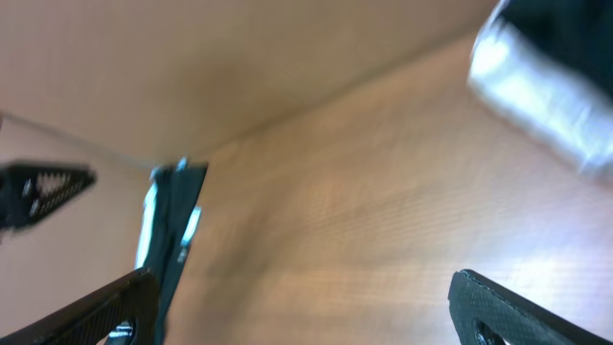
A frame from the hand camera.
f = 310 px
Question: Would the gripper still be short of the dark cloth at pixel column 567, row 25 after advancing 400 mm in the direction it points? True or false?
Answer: false

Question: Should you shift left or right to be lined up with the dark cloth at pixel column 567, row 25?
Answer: Easy: right.

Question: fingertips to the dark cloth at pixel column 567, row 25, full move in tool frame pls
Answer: It's 247 mm to the right, 76 mm up and 251 mm forward in the gripper's frame.

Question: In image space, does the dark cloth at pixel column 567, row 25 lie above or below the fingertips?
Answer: The dark cloth at pixel column 567, row 25 appears above the fingertips in the picture.

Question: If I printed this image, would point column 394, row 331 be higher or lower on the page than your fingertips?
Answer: In the image, point column 394, row 331 appears lower than the fingertips.

